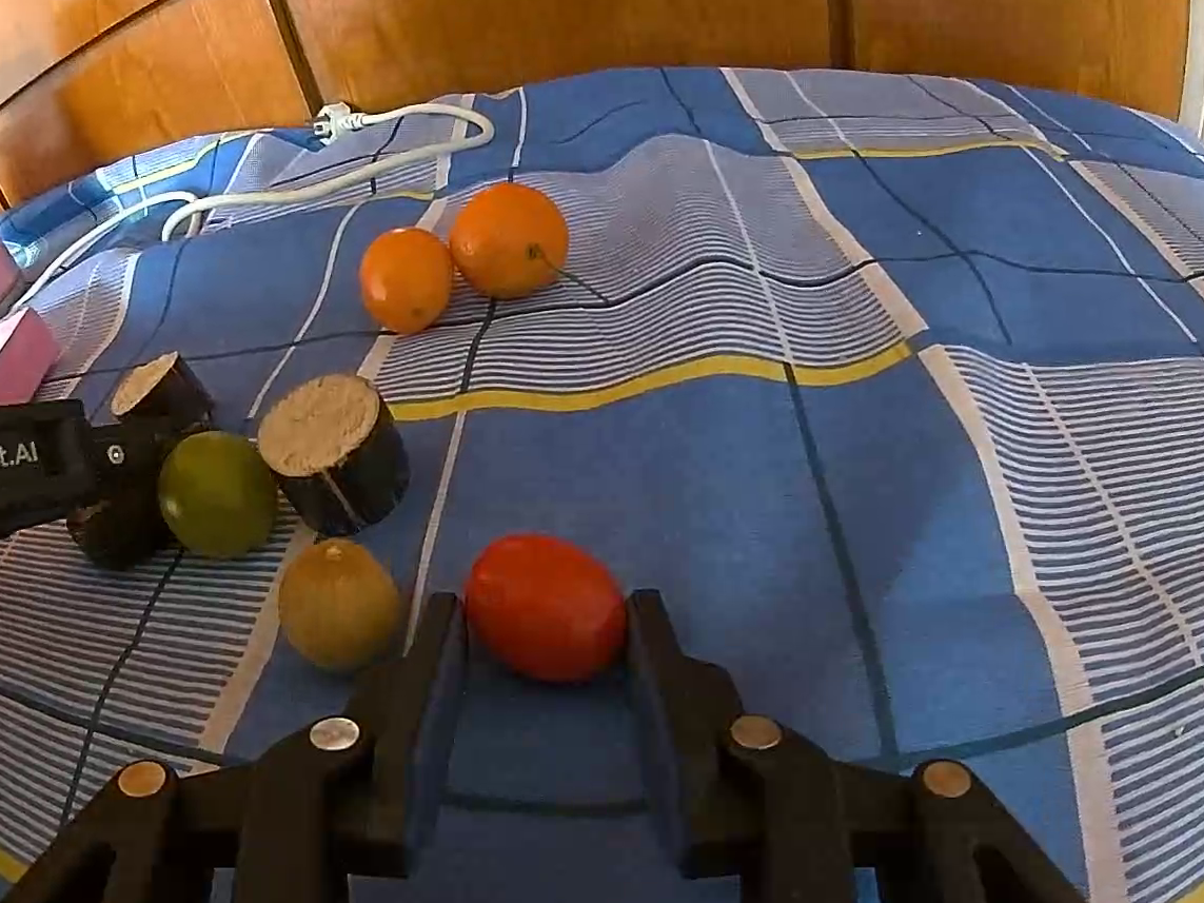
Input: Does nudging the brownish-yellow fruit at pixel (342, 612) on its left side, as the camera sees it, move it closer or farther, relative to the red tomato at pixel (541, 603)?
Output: closer
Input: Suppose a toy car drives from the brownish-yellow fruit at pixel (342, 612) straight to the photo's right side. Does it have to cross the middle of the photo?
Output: yes
